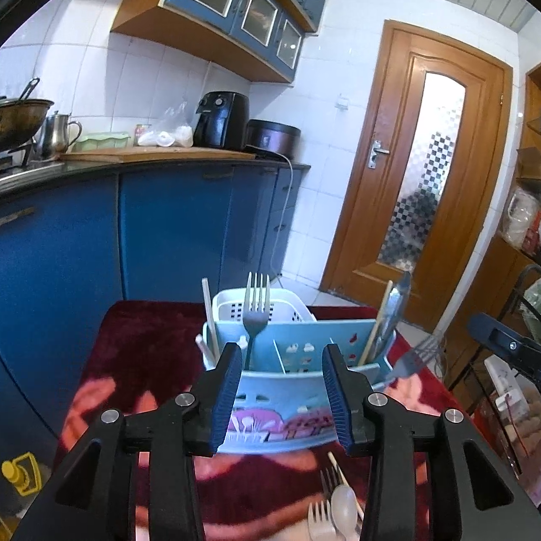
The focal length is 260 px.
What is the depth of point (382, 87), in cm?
111.5
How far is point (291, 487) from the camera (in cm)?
20.6
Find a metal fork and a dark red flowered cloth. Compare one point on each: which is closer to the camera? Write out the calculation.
Metal fork: at (255, 316), depth ≈ 22.6 cm
Dark red flowered cloth: at (146, 356), depth ≈ 32.6 cm
Compare the depths: 22.6 < 32.6
Answer: metal fork
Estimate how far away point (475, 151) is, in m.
1.051
